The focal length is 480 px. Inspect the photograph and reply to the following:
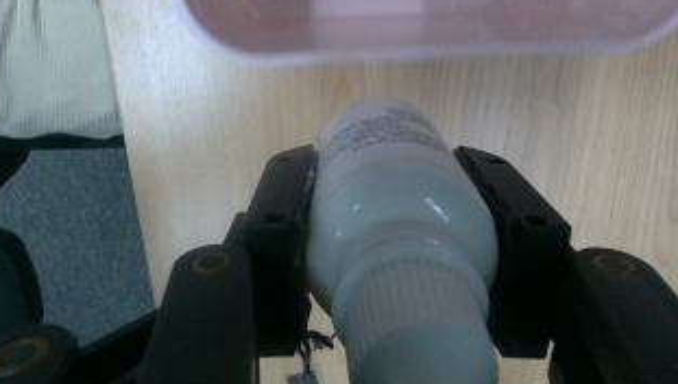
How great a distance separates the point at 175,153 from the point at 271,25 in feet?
0.307

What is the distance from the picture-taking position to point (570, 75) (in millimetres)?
274

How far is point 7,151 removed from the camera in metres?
0.488

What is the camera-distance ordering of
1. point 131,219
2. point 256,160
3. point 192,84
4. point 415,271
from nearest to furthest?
1. point 415,271
2. point 192,84
3. point 256,160
4. point 131,219

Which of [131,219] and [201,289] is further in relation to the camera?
[131,219]

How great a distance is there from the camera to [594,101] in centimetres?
28.2

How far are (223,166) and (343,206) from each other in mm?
217

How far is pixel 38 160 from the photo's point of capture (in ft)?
2.878

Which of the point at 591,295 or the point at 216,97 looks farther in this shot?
the point at 216,97

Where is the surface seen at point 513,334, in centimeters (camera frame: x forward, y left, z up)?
(8.2, -3.0, -2.4)

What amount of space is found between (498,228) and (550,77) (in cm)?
22.6

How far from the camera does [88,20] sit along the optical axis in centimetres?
26.6

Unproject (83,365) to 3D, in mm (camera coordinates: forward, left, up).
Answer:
(63, 33, -23)

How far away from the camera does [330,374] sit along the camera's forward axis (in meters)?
0.354

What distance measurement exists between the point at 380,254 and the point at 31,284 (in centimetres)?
32.0

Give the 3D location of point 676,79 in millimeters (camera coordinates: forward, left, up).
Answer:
(280, -203, 68)

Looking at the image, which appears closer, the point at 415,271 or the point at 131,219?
the point at 415,271

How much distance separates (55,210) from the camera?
0.919 m

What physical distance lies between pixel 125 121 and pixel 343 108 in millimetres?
124

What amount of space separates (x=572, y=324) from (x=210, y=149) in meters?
0.236

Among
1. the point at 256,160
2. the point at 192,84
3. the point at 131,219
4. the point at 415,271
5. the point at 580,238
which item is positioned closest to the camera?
the point at 415,271

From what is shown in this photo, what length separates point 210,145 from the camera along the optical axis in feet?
0.903

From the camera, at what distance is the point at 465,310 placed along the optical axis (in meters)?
0.062
